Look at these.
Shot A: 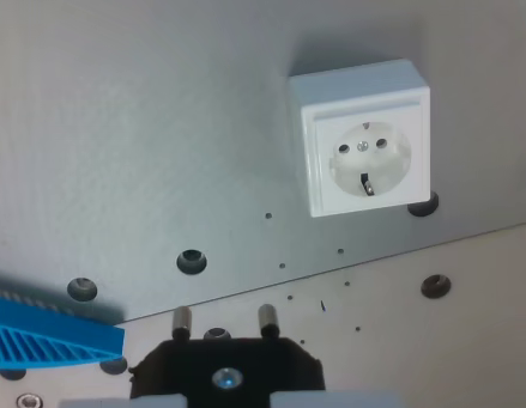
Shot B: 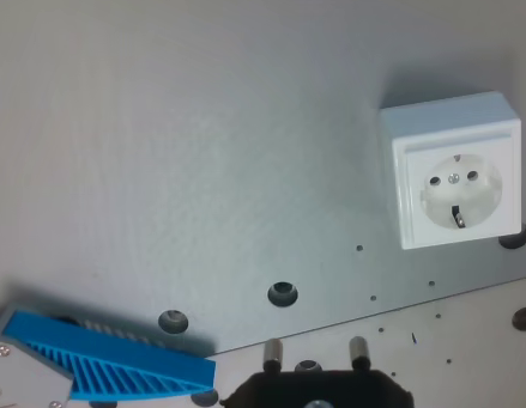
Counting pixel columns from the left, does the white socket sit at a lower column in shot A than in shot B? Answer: Yes.
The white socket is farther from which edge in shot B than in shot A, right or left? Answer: Left.
